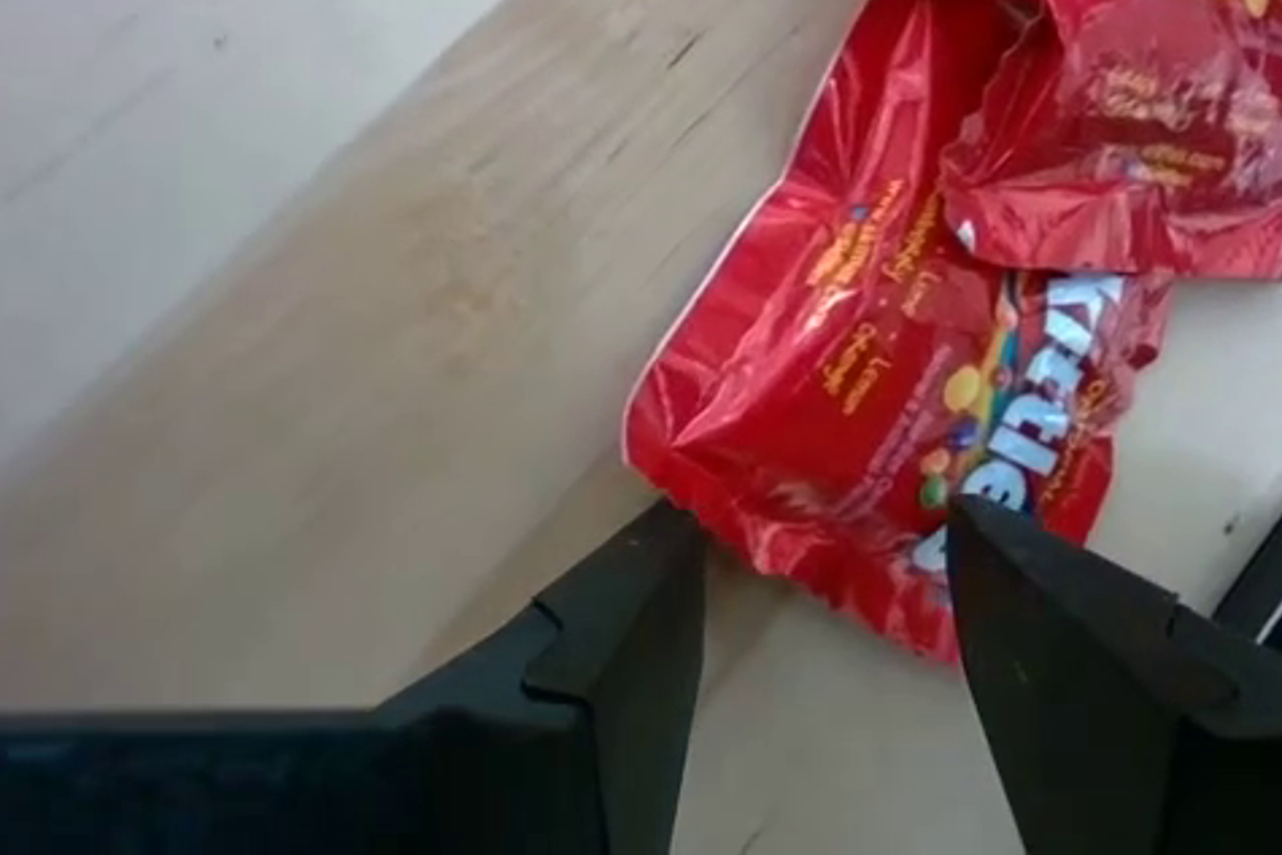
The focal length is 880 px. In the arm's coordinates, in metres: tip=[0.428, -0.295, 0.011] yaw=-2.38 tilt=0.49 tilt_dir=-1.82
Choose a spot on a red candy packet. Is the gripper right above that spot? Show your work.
Red candy packet: at (883, 378)
Going straight down, the gripper lands at: (830, 530)
Offset right in the picture ≈ 0.004 m
Offset up in the picture ≈ 0.019 m
Picture right, in the arm's axes = (cos(yaw), sin(yaw)) = (cos(-2.38), sin(-2.38)) = (-0.724, -0.690)
Picture up, in the arm's axes = (-sin(yaw), cos(yaw)) = (0.690, -0.724)
Move = offset right * picture right + offset up * picture up = 0.004 * (-0.724, -0.690) + 0.019 * (0.690, -0.724) = (0.010, -0.017) m
New position = tip + move = (0.428, -0.295) + (0.010, -0.017) = (0.438, -0.312) m
Length of the move = sqrt(0.010^2 + (-0.017)^2) = 0.01972 m
Lined up (within 0.02 m)? 0.01972 < 0.02, so yes
